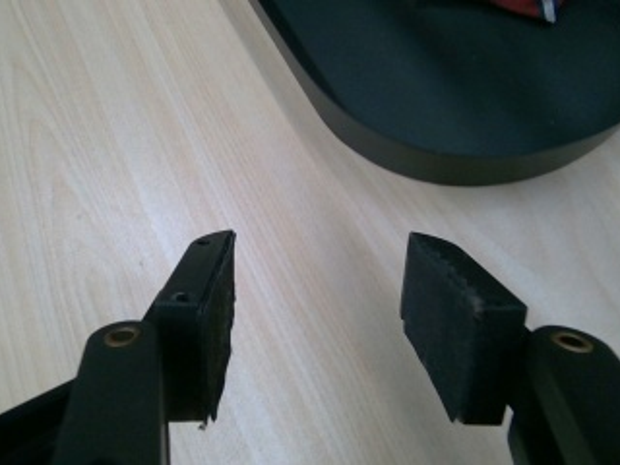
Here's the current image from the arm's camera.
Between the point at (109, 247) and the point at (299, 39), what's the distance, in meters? about 0.133 meters
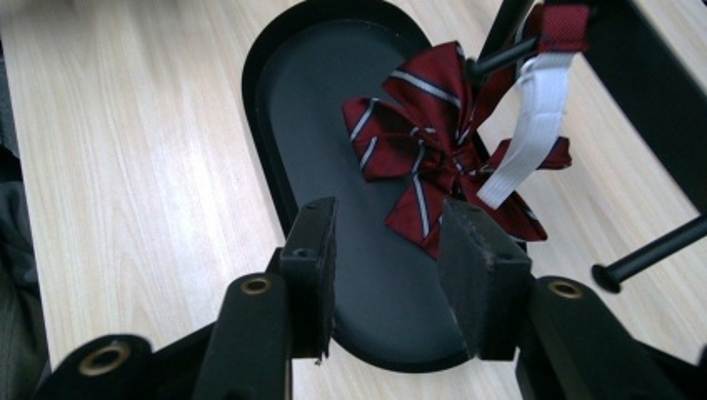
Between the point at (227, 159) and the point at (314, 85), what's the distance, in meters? about 0.095 meters
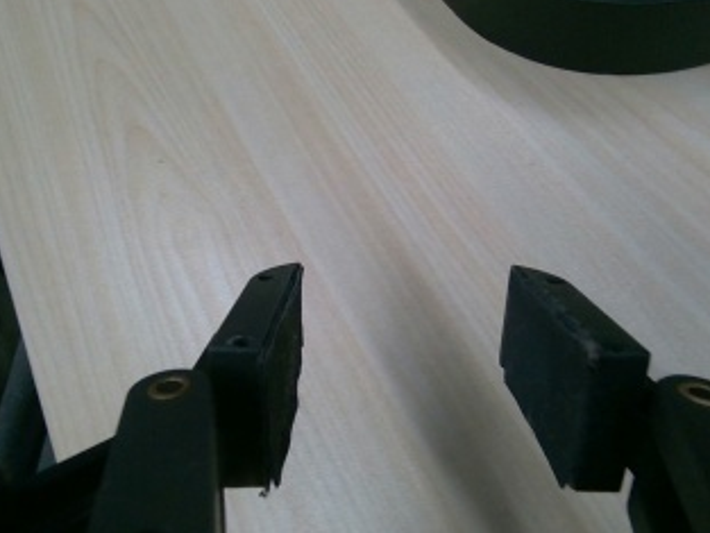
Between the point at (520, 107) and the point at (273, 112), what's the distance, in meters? about 0.089 meters
